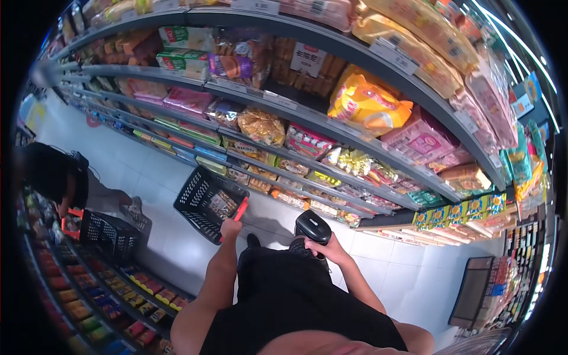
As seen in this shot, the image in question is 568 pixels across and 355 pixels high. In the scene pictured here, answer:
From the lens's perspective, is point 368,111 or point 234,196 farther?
point 234,196

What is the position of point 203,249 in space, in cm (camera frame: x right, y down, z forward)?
(-91.9, 80.1, 166.4)

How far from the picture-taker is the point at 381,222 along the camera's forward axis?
1.283 m

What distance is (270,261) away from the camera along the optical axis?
63.4 centimetres

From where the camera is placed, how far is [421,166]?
0.529 m

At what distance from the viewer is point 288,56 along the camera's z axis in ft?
1.382

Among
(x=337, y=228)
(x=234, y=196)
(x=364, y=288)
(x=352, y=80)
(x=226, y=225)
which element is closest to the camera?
(x=352, y=80)

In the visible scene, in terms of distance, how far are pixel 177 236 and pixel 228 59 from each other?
5.690ft

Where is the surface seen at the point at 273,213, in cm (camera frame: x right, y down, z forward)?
(-14.7, 34.7, 158.1)

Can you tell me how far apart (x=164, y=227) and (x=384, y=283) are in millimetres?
2467

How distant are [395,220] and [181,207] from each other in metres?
1.546

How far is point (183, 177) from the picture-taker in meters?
1.526

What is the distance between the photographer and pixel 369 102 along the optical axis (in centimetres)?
34.3

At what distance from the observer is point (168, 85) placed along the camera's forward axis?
0.652 m

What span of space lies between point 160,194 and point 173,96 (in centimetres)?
121.7

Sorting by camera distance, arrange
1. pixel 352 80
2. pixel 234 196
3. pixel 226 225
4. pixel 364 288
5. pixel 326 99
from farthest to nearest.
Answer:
pixel 234 196 > pixel 226 225 > pixel 326 99 > pixel 364 288 > pixel 352 80

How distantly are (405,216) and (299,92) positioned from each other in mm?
1035

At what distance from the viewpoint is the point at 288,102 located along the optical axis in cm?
48.2

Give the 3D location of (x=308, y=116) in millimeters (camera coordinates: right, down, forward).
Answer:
(54, -170, 515)

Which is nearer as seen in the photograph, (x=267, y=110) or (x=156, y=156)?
(x=267, y=110)

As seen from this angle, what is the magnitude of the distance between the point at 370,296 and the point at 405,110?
50.8 centimetres

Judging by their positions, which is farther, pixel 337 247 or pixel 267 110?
pixel 267 110

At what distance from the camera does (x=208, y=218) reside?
1422 mm
